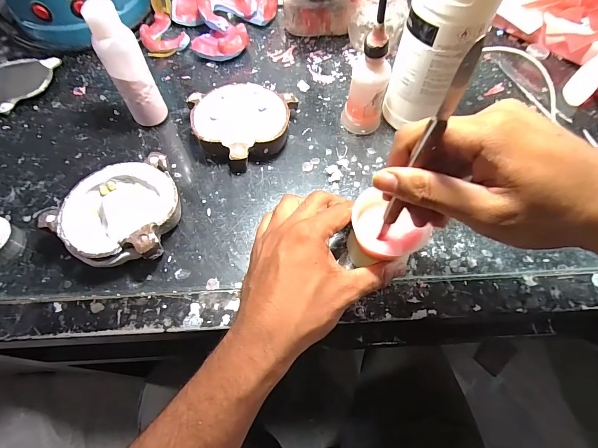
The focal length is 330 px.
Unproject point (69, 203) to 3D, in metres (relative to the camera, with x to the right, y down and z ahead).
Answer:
(-0.203, -0.018, 0.291)

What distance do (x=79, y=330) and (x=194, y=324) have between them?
0.093m

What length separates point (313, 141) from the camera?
36.4 centimetres

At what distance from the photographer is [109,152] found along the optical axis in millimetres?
355

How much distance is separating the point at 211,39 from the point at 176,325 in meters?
0.360

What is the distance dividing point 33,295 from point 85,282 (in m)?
0.043

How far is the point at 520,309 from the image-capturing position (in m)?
0.278

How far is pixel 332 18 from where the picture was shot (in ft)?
1.425

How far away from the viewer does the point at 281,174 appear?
34.2cm

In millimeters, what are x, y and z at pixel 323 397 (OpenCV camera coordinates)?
(77, 550, 1051)

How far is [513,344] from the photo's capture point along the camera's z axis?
3.188 ft

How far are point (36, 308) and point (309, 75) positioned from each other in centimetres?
37.3

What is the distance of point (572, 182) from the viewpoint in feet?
0.524

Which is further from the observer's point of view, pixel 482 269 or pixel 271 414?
pixel 271 414

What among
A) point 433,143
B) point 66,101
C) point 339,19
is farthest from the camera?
point 339,19

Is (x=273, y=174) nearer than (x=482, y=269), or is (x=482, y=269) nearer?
(x=482, y=269)

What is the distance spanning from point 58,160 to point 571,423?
4.242ft

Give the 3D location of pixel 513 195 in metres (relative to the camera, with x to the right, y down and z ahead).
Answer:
(0.108, -0.014, 0.167)

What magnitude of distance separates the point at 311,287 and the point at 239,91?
0.775ft

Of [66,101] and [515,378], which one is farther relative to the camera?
[515,378]

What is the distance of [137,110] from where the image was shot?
35.2cm

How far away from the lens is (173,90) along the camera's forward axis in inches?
15.60

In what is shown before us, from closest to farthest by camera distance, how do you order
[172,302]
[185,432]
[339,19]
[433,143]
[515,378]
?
[433,143] → [185,432] → [172,302] → [339,19] → [515,378]
